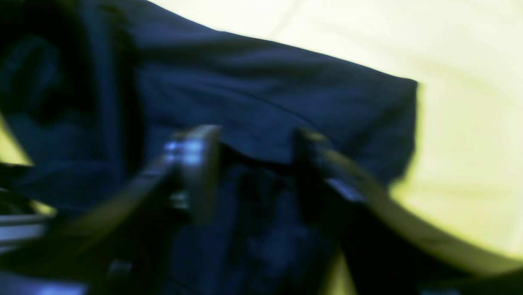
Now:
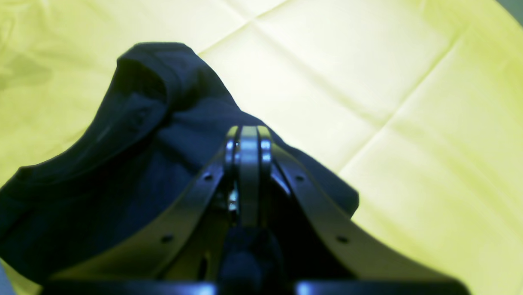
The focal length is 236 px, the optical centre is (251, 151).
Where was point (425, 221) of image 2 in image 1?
[419, 26]
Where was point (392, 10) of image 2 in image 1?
out of view
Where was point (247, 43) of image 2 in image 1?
out of view
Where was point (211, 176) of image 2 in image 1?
on the gripper
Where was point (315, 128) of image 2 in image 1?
out of view
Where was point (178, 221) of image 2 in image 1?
on the gripper
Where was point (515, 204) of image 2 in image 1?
out of view
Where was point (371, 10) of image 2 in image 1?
out of view
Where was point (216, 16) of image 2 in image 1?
out of view
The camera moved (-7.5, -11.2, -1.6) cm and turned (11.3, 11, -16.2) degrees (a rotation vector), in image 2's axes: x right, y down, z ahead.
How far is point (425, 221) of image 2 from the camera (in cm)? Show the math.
Same point in image 1: (419, 26)
Lens distortion: small
With the camera's turn undone = (419, 26) rotated by (-11.3, -11, 16.2) degrees = (368, 126)
Shift in y = 126 - 221 = -95 px
Pixels from centre = 126 - 151 = -25 px
Depth = (focal length · move down - pixels from centre · move ahead) / shift = (236 · (-11.2) - (-25) · (-1.6)) / (-95) = (-2643.2 - 40) / (-95) = -2683.2 / (-95) = 28.2 cm
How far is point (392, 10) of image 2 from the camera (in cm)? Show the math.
Same point in image 1: out of view, so can't triangulate
Estimated depth ≈ 41.7 cm
